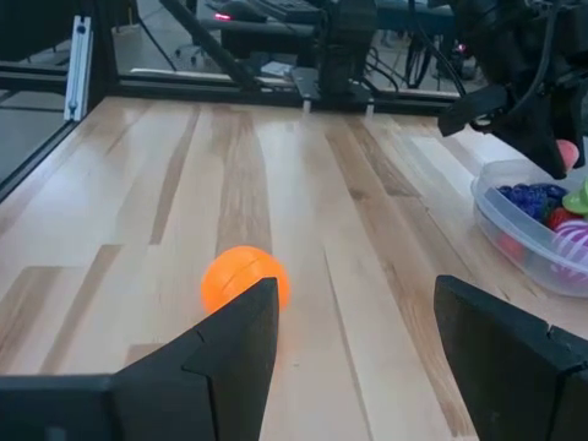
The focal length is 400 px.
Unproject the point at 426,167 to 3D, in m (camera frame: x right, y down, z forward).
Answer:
(0.168, -0.067, 0.493)

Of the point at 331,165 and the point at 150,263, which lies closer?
the point at 150,263

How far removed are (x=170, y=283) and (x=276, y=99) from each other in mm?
433

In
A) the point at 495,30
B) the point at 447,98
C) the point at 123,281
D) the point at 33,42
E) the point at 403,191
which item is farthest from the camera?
the point at 33,42

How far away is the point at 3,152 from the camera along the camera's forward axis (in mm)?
430

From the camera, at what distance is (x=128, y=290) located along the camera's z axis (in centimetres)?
27.6

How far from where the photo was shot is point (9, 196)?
363 millimetres

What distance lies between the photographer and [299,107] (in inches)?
25.49

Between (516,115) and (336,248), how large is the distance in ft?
0.598

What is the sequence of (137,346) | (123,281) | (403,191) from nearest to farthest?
1. (137,346)
2. (123,281)
3. (403,191)

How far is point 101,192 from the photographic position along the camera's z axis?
380 mm

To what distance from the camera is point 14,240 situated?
1.022ft

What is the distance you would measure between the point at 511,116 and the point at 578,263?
126mm

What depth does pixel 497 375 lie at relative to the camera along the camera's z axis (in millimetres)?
73

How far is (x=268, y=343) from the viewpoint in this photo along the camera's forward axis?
3.60 inches

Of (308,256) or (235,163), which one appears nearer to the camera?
(308,256)

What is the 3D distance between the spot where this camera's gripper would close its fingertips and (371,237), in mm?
251

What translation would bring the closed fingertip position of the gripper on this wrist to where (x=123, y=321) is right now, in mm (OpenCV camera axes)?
(-124, 43, 145)

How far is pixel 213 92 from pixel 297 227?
1.192ft

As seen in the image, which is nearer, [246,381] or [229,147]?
[246,381]

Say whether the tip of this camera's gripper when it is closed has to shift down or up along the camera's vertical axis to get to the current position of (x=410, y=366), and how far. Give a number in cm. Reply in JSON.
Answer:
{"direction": "down", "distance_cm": 7.0}

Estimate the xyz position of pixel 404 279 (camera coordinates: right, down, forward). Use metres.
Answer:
(0.087, 0.047, 0.307)

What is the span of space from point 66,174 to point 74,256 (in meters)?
0.141

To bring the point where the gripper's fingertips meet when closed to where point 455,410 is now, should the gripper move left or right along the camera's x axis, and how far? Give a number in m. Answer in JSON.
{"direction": "right", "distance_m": 0.072}

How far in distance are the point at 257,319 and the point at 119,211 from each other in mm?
312

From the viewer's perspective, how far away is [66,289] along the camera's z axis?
27.3 cm

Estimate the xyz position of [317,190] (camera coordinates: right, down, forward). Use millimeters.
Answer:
(26, -32, 420)
